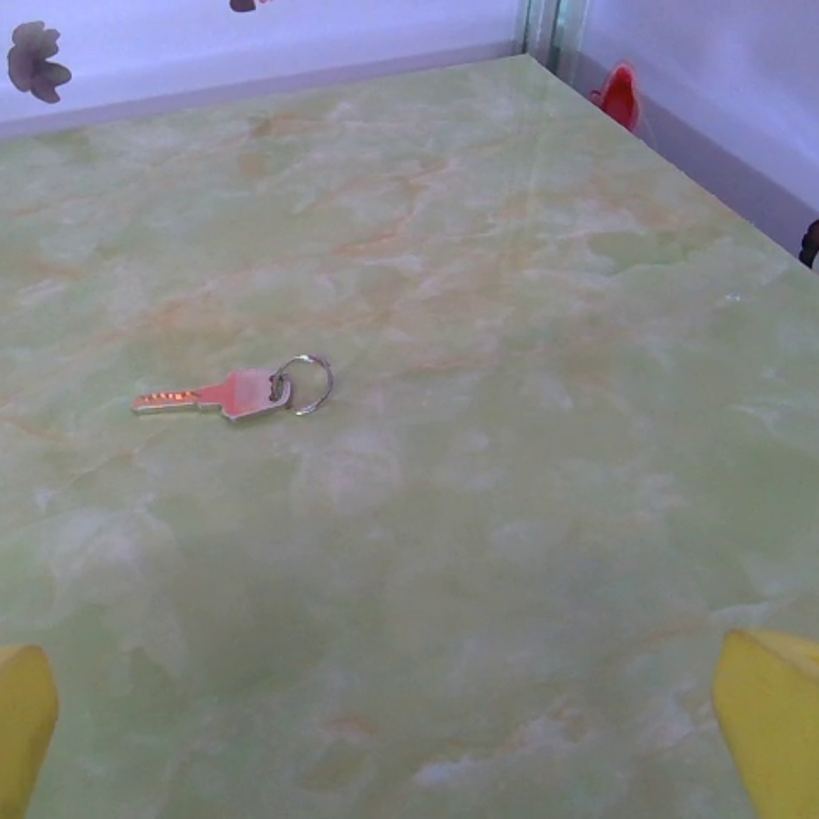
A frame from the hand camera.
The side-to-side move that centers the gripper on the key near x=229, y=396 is 2 in to the left.
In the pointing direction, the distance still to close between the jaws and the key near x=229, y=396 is 5 in.
